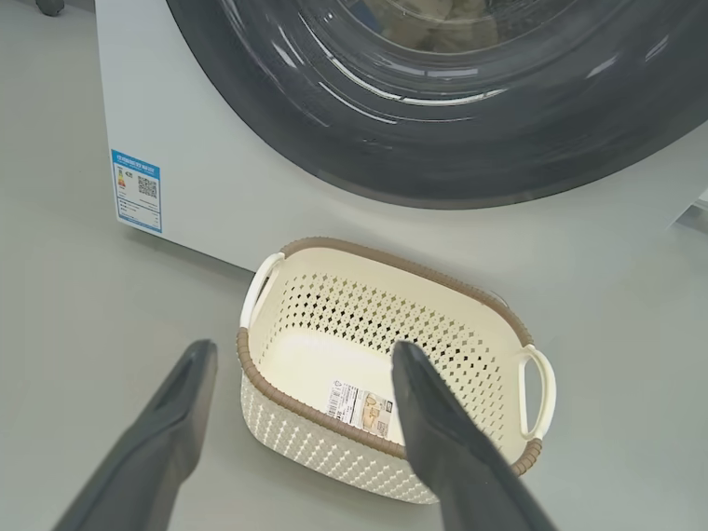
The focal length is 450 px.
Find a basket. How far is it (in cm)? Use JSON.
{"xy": [342, 299], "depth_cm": 53.9}
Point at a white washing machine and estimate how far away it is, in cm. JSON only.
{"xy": [478, 117], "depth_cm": 36.2}
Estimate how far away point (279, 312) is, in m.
0.522
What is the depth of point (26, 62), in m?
0.876
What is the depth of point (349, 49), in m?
0.390
